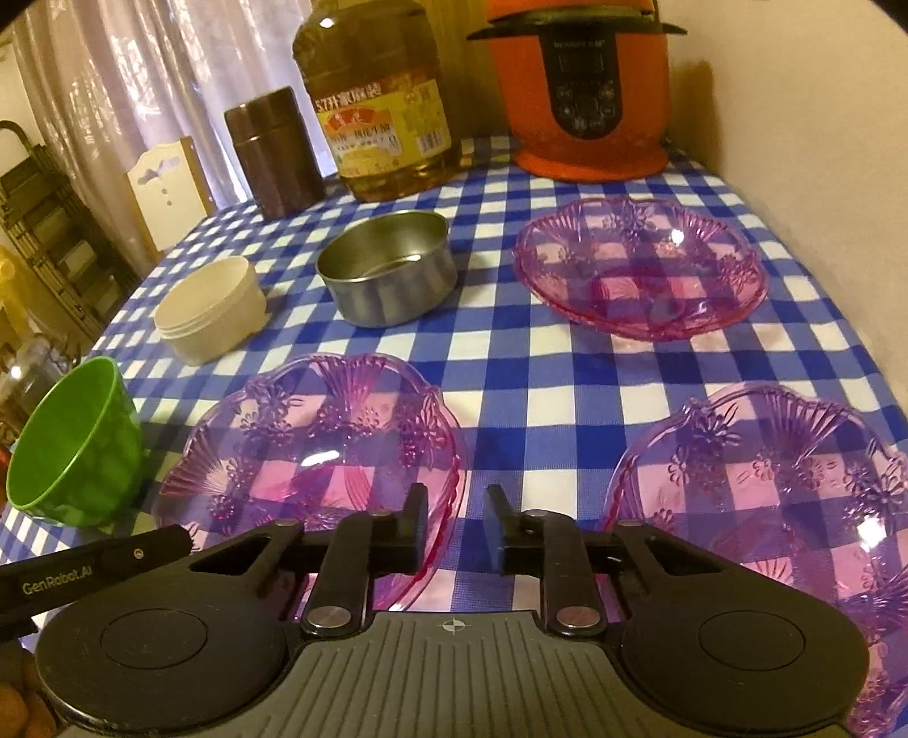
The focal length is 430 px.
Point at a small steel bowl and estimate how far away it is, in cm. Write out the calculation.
Pixel: (376, 293)
Opposite edges: (327, 286), (450, 254)
Span in the image = sqrt((450 - 327)**2 + (286 - 254)**2) = 127 px
Real span ~ 9.6 cm
Distance from the camera = focal length * real span / span in the image = 430 * 9.6 / 127 = 32.5 cm
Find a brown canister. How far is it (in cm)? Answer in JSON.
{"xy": [266, 126], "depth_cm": 46.8}
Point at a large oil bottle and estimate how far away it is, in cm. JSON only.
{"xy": [367, 57], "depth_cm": 36.0}
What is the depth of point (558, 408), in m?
0.238
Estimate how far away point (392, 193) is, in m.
0.491
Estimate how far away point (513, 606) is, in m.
0.170
